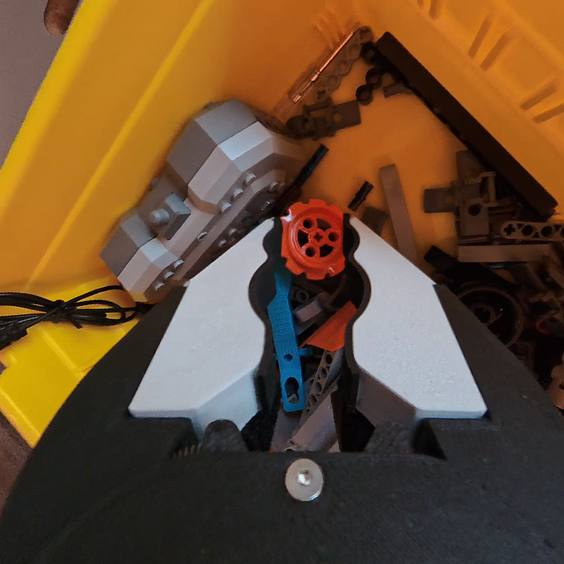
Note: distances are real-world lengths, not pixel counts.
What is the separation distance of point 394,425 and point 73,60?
117 millimetres

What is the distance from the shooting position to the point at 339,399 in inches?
6.20

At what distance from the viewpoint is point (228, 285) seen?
0.10 m

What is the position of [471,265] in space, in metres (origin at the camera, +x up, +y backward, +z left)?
(0.008, -0.150, -0.093)

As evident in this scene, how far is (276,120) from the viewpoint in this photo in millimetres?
150

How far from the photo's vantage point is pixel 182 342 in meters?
0.08

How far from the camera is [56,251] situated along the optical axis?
0.15 metres

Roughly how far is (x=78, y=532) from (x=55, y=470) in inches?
0.59

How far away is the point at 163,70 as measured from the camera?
0.10 m

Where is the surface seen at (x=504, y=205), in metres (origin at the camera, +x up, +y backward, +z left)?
(0.035, -0.136, -0.101)

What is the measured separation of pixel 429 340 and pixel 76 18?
0.390ft

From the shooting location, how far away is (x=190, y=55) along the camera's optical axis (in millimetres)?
106

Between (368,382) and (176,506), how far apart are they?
0.04m

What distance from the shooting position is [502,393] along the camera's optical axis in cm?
6.4

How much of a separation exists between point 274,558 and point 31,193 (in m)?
0.13

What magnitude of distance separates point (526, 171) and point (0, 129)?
33.0 centimetres

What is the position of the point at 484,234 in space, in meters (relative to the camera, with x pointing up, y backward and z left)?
(0.022, -0.136, -0.091)

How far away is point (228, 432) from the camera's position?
0.210ft
